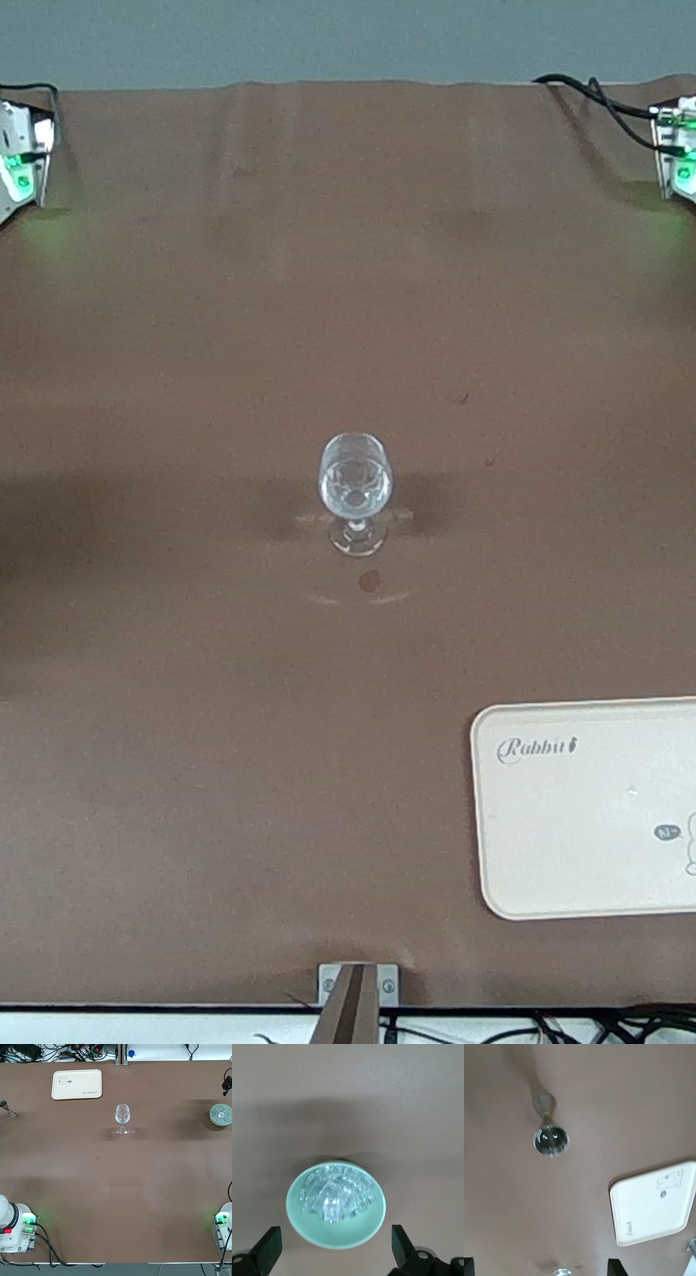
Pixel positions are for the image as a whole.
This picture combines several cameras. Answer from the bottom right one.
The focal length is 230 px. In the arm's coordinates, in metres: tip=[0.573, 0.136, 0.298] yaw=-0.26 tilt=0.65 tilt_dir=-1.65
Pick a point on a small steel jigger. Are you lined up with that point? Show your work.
Small steel jigger: pixel (551, 1137)
Where the gripper would land if lowered vertically: (523, 1108)
Gap right in the picture ≈ 0.033 m
Gap up in the picture ≈ 0.000 m
Picture right, in the arm's axes = (cos(yaw), sin(yaw)) = (cos(-0.26), sin(-0.26)) = (0.966, -0.257)
Picture up, in the arm's axes = (-sin(yaw), cos(yaw)) = (0.257, 0.966)
Move = gap right × picture right + gap up × picture up = 0.033 × (0.966, -0.257) + 0.000 × (0.257, 0.966) = (0.032, -0.008) m
Target = tip + move = (0.573, 0.136) + (0.032, -0.008) = (0.605, 0.128) m
Length of the move = √(0.032² + (-0.008)²) = 0.033 m
Lined up (within 0.02 m)? 0.033 ≥ 0.02, so no
